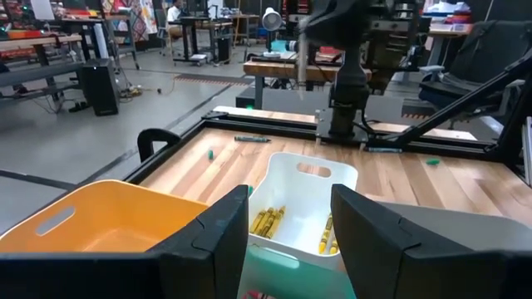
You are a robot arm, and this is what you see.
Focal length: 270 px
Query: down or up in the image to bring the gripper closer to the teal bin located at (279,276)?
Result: down
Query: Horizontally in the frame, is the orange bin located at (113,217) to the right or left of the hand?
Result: left
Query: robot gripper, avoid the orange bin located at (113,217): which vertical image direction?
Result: up
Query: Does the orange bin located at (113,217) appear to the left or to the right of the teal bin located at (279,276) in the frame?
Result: left
